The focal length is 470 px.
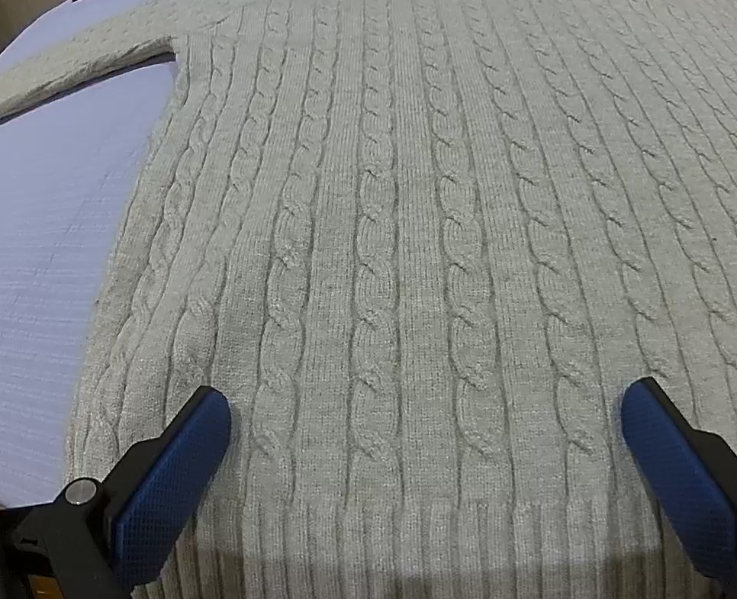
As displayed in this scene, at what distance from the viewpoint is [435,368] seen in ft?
0.35

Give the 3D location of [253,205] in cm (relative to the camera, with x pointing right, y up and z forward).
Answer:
(-3.6, 2.8, 13.9)

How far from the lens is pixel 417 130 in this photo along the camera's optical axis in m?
0.15

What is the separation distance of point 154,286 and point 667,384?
0.461 feet

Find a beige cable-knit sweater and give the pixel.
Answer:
[489, 233]

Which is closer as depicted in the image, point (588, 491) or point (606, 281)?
point (588, 491)

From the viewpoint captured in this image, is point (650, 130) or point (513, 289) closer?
point (513, 289)

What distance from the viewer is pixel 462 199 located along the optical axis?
0.435 ft

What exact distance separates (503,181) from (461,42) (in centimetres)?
9.3

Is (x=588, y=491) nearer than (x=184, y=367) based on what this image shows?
Yes

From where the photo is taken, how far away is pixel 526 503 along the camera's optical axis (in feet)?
0.29

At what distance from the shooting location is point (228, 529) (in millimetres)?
93

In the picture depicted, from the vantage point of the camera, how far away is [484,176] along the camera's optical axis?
0.449 feet

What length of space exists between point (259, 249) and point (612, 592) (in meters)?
0.12

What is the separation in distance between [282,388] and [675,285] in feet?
0.35

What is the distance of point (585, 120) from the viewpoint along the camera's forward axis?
0.15m

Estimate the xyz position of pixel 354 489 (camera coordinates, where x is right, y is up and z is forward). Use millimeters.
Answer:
(-4, -41, 96)

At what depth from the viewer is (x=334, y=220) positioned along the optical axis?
5.24 inches
